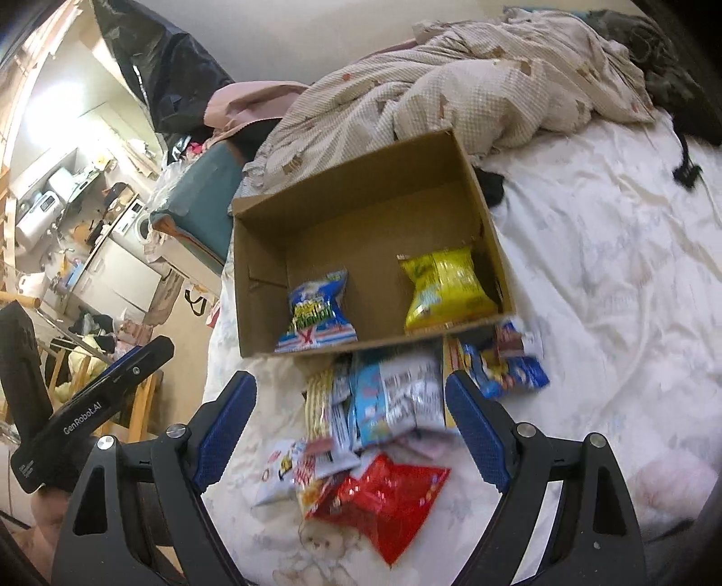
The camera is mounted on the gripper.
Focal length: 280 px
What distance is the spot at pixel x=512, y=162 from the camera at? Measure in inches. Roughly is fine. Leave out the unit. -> 14
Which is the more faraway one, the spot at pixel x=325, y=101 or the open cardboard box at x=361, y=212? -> spot at pixel x=325, y=101
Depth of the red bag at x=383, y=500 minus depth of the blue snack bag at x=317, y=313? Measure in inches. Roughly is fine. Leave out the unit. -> -5
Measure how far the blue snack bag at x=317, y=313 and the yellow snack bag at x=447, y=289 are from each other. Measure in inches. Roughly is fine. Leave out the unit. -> 6
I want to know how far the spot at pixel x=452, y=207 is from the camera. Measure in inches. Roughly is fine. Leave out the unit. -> 12
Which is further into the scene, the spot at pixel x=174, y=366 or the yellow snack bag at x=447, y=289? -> spot at pixel x=174, y=366
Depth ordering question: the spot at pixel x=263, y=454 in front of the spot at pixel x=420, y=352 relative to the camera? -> no
